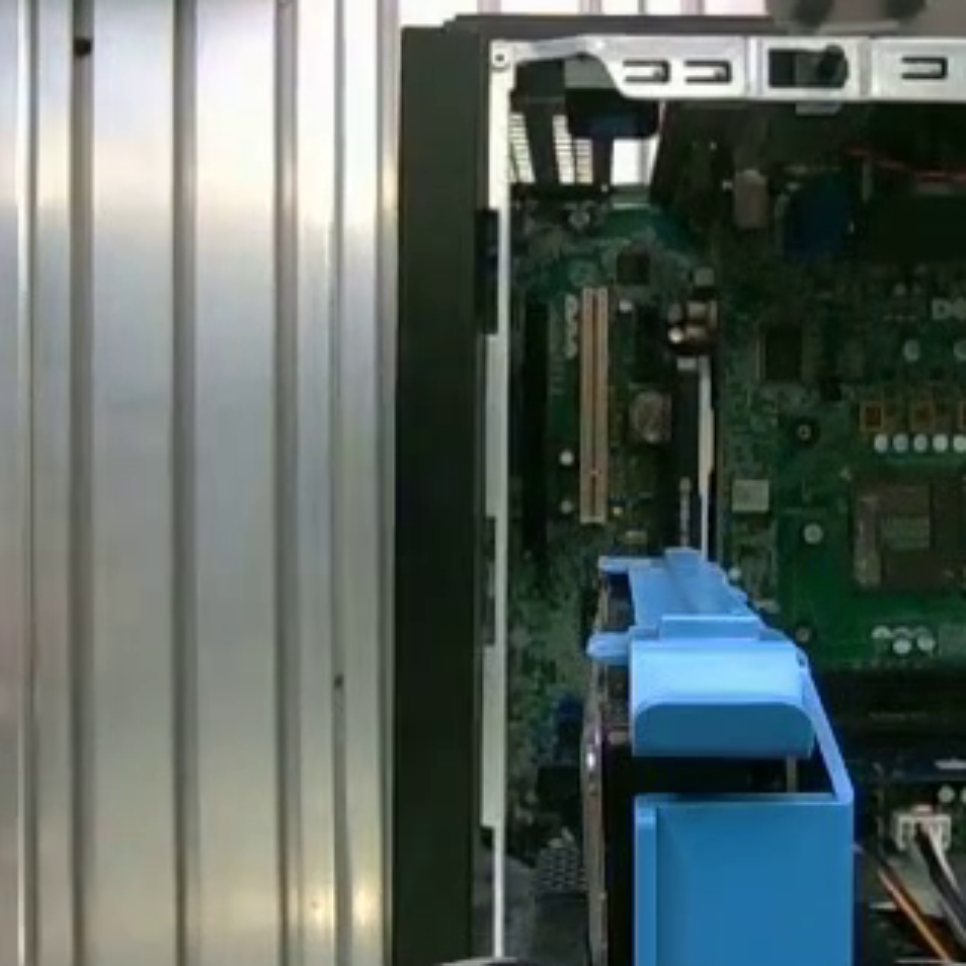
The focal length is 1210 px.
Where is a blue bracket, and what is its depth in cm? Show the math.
Pixel: (742, 876)
Endpoints: (637, 826), (851, 803)
Span in pixels = √((851 - 637)² + (826 - 803)²) = 215 px
Actual span ≈ 2.1 cm
Distance = focal length · actual span / span in pixels = 1210 · 2.1 / 215 = 11.8 cm
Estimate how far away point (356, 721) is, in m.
0.465
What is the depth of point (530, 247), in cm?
45.0
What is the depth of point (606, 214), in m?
0.451
